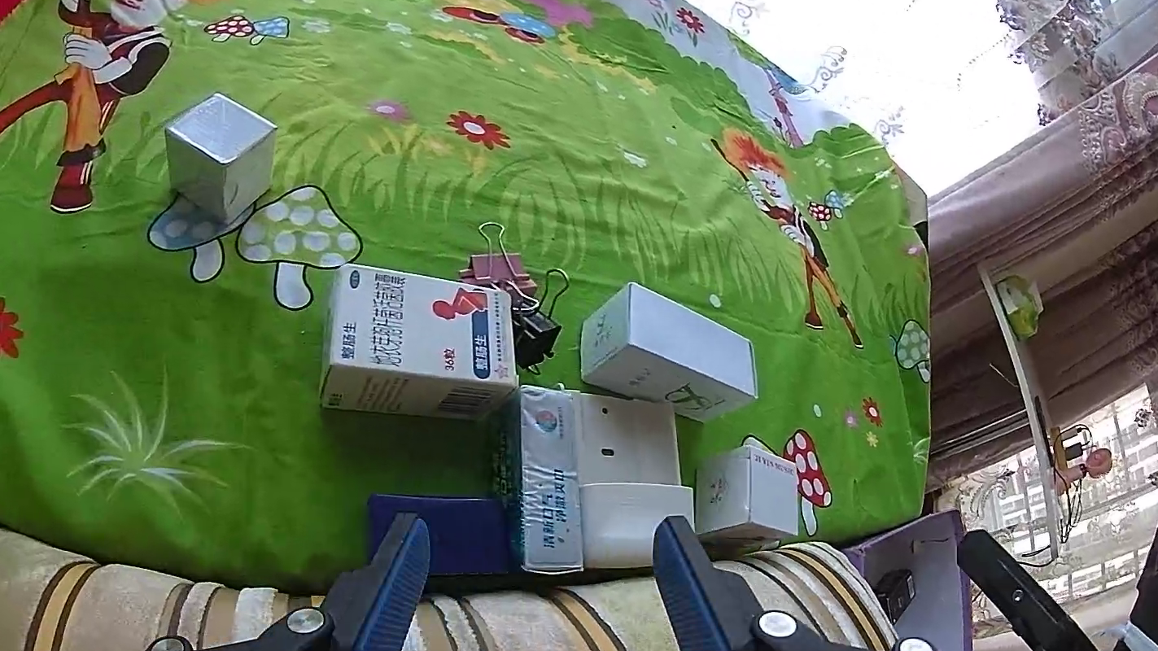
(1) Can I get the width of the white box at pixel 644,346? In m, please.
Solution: ~0.048 m
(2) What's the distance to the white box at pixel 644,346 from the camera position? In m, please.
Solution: ~0.215 m
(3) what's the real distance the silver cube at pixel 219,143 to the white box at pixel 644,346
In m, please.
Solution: ~0.203 m
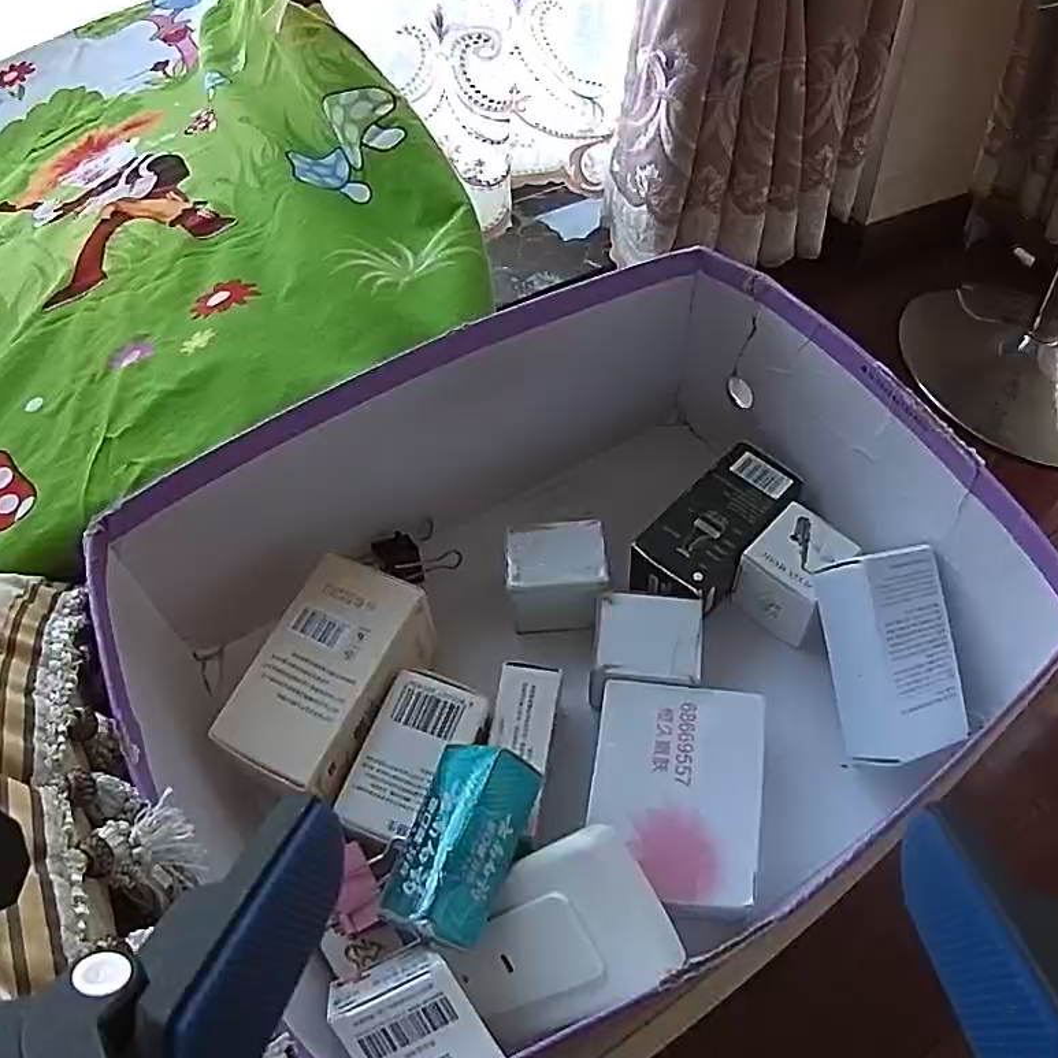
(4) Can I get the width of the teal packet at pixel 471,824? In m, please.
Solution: ~0.037 m
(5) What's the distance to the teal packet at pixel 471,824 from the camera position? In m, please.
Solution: ~0.274 m
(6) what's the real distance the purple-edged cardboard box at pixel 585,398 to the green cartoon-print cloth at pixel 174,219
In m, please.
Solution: ~0.269 m
